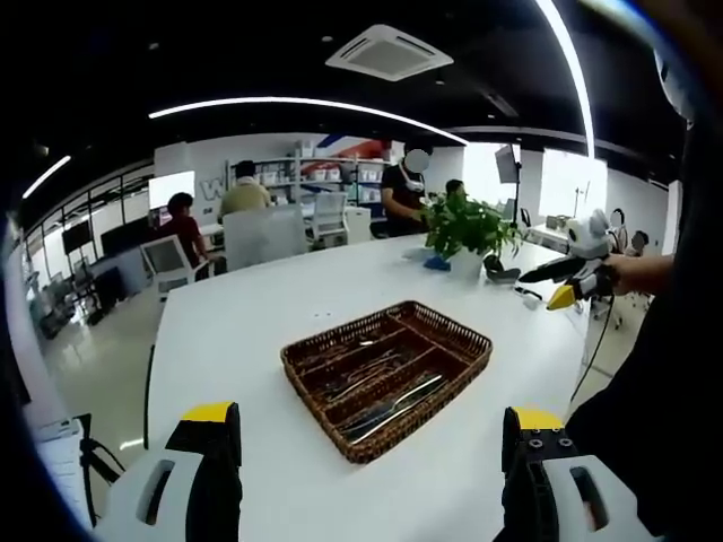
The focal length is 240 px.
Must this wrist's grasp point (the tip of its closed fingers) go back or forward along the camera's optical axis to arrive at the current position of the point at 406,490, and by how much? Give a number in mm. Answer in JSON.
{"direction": "forward", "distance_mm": 99}

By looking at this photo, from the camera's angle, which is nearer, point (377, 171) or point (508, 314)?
point (508, 314)

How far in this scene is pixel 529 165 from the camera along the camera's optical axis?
12.190 ft

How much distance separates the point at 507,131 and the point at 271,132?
15.915 ft

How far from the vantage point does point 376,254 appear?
41.64 inches

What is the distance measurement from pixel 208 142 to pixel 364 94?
3.057 meters

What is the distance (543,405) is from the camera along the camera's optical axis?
320mm

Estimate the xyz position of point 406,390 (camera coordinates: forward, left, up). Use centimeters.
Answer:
(37.9, -5.5, -17.0)

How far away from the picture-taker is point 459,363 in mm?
403

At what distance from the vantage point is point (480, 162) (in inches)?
171.46

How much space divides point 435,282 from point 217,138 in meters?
4.917

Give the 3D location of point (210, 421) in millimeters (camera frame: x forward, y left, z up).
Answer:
(72, 69, -55)

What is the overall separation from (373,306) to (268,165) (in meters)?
4.450

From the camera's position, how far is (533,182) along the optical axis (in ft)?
12.328

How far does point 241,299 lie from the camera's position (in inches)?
24.86

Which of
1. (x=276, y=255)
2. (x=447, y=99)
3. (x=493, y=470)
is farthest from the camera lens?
(x=447, y=99)

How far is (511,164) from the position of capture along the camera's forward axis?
5.555 feet

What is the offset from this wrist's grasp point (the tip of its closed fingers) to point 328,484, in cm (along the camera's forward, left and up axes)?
(10.1, 5.6, -19.8)

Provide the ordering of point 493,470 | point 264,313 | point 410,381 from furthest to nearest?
1. point 264,313
2. point 410,381
3. point 493,470

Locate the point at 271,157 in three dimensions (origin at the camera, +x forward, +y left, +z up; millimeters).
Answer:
(3876, 2028, 2648)

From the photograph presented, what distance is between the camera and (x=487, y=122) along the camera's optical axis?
3646mm

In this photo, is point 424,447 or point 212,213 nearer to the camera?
point 424,447

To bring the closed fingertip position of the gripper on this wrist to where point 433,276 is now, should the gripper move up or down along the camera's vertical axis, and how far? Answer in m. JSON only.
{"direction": "up", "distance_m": 0.104}

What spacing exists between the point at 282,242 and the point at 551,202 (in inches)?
193.86

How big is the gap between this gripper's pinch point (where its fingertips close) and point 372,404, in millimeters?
263

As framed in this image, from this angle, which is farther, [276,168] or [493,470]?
[276,168]

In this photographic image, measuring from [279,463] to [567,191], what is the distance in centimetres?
535.0
